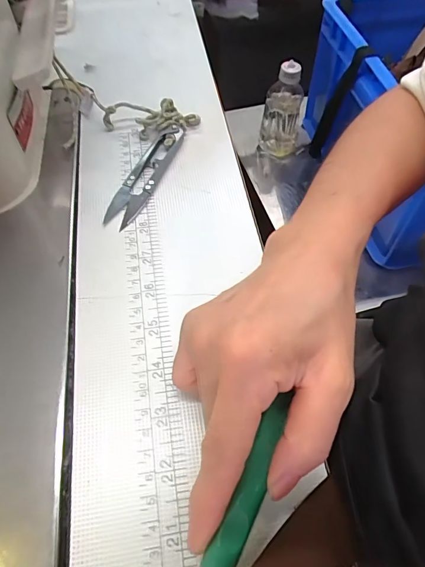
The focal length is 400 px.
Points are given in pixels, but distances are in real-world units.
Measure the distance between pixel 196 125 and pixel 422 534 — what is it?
1.063 feet

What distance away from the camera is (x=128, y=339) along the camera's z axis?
0.23m

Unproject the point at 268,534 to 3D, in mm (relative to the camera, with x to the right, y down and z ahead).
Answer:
(25, 110, 178)

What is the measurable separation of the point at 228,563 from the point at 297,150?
660mm

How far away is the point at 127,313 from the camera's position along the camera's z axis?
0.24 metres

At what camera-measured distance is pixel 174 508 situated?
183mm

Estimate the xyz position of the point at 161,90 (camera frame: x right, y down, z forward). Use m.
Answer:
(-0.053, -0.201, 0.421)

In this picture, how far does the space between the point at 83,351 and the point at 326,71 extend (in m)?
0.60

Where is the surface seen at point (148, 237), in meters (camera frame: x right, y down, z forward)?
(-0.042, -0.031, 0.269)

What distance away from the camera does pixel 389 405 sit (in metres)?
0.29

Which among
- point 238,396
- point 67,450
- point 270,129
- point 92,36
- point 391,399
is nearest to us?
point 238,396

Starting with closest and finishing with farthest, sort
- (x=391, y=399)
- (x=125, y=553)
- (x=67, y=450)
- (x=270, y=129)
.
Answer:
(x=125, y=553) → (x=67, y=450) → (x=391, y=399) → (x=270, y=129)

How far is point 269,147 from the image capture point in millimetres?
700

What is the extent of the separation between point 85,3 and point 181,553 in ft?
1.73

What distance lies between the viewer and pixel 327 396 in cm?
15.9

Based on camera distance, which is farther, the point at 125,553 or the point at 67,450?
the point at 67,450

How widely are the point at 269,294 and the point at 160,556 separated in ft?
0.40

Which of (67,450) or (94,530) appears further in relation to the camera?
(67,450)

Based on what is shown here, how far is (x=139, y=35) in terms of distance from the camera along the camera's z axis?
1.358 ft

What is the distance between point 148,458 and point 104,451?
22 millimetres

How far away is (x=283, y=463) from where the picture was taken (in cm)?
15.9

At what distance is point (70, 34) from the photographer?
408mm

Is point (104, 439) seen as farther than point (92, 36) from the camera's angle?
No
